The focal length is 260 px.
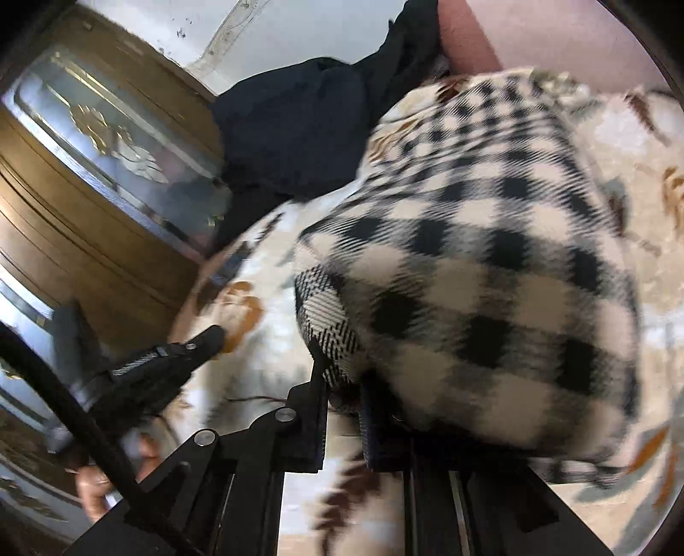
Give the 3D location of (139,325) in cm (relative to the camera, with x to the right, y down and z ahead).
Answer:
(-67.9, 10.4, 71.5)

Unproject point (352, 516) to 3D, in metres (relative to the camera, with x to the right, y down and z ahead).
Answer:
(0.010, 0.150, 0.131)

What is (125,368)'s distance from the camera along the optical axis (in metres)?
0.12

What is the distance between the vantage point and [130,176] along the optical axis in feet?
2.06

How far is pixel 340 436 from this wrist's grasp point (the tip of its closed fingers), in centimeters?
7.9

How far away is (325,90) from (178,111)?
2.594ft

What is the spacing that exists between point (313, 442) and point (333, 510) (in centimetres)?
12.8

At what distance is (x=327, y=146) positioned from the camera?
0.34m

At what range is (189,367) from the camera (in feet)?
0.59

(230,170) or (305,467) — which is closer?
(305,467)

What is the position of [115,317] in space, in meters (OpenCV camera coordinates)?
(-0.739, 0.076, 0.645)

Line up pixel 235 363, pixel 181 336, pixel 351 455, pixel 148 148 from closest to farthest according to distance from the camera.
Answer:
pixel 351 455 → pixel 235 363 → pixel 181 336 → pixel 148 148

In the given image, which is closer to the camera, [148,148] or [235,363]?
[235,363]

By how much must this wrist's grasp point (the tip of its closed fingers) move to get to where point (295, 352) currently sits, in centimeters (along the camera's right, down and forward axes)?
(-4.0, 1.7, 11.2)

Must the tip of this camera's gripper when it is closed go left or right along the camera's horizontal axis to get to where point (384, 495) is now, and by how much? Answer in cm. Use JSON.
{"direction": "right", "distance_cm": 2.9}

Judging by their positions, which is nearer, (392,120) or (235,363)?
(235,363)

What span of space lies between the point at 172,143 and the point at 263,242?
2.374 ft

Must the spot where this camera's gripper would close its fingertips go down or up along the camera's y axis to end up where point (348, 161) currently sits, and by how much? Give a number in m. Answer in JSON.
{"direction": "up", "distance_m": 0.227}

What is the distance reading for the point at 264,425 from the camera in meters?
0.07

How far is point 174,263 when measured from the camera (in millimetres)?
797

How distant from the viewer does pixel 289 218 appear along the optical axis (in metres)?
0.42

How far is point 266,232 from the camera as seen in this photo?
449 mm

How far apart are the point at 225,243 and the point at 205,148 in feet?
1.87

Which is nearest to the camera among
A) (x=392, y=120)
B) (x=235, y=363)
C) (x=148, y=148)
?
(x=235, y=363)

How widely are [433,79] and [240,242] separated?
496 mm

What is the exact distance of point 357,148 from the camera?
0.34 meters

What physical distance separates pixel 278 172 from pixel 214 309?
0.811 ft
